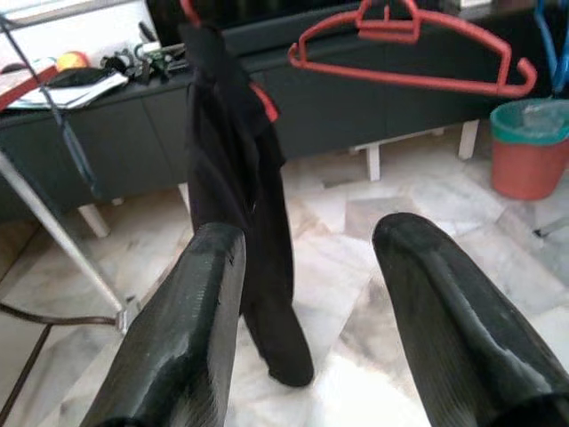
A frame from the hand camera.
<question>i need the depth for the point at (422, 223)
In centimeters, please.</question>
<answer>Roughly 8.8 cm.</answer>
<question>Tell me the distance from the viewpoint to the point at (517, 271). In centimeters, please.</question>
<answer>Roughly 100.2 cm.</answer>
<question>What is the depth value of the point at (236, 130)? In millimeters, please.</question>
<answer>Roughly 461 mm.</answer>
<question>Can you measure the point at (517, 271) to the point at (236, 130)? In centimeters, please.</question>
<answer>Roughly 92.6 cm.</answer>
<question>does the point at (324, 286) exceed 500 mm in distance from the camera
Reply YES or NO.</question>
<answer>YES.</answer>
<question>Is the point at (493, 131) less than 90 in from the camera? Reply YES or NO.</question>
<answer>YES.</answer>
